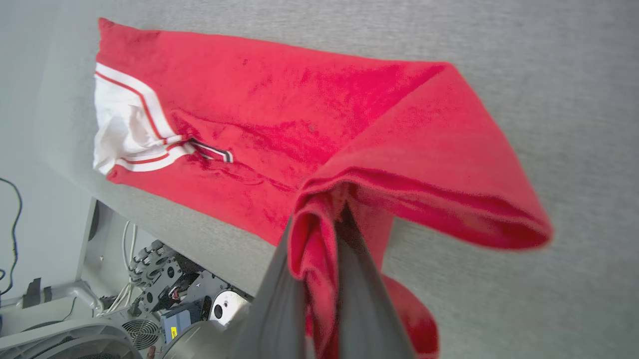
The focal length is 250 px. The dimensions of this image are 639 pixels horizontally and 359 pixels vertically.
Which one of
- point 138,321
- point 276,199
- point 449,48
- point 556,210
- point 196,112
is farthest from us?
point 138,321

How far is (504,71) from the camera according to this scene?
0.13m

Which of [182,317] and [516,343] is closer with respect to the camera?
[516,343]

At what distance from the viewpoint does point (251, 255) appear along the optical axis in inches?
8.28

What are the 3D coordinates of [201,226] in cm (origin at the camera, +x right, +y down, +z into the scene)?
(-11.3, 4.8, 23.6)

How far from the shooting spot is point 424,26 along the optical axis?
15.2cm

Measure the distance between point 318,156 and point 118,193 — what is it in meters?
0.29

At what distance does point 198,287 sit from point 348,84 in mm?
565

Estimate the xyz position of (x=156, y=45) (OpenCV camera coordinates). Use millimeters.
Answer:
(-170, -139, 251)

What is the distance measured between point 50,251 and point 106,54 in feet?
4.11

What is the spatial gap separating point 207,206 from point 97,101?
0.599 feet

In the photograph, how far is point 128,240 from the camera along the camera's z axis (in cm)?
95.1

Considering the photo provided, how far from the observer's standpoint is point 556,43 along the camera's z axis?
0.410 feet

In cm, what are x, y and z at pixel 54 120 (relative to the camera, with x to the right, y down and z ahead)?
(-46.8, -10.0, 41.2)

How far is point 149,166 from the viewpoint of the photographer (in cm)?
24.9

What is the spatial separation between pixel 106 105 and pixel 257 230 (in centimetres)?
22.2

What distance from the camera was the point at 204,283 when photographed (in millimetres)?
534

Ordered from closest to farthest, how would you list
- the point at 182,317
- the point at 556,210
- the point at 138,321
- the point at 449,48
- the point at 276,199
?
the point at 556,210 < the point at 449,48 < the point at 276,199 < the point at 182,317 < the point at 138,321

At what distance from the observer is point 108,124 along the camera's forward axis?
0.25 meters

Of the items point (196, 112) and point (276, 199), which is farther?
point (196, 112)

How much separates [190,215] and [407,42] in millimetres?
241

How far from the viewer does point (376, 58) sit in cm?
16.4

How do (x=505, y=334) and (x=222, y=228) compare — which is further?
(x=222, y=228)
